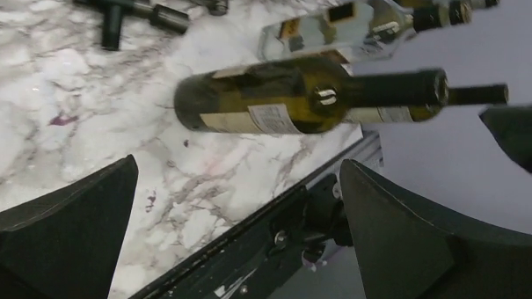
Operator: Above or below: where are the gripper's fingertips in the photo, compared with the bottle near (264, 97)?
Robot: below
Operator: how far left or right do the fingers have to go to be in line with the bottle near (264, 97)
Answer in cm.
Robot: right 1.7 cm
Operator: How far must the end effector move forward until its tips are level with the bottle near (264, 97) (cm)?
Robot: 14.0 cm
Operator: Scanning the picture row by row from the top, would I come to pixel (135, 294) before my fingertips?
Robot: no
